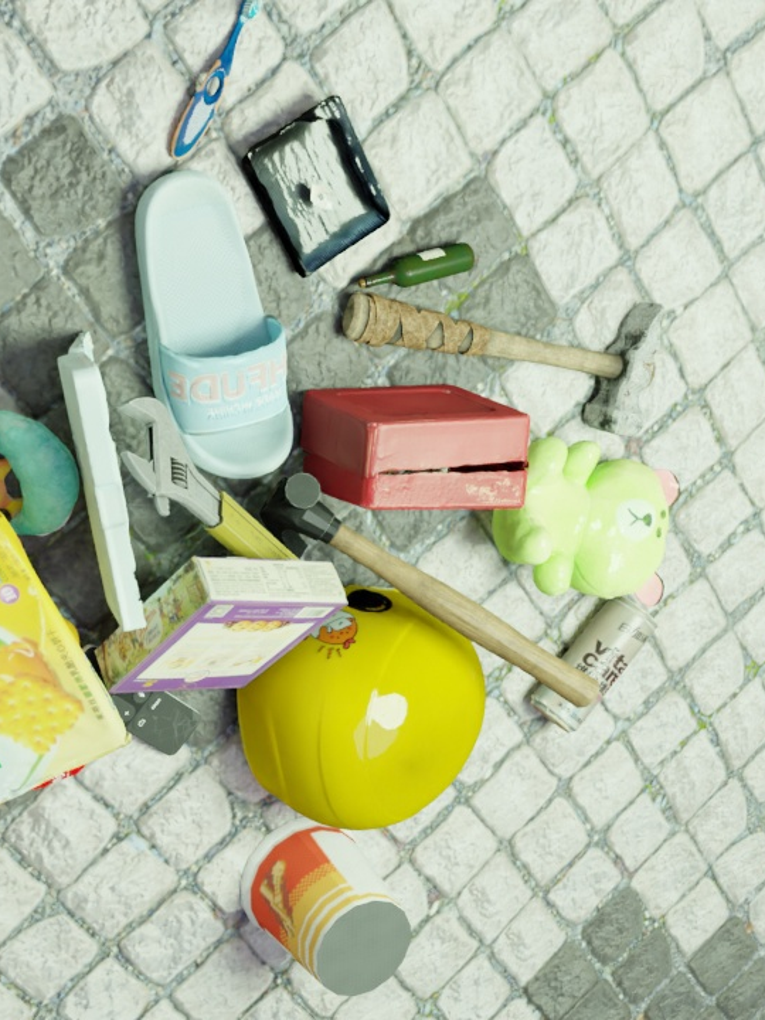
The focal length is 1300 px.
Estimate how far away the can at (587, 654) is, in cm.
125.6
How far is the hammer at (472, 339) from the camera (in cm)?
112.1
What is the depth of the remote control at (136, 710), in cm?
107.3
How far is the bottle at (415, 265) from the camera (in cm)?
107.0
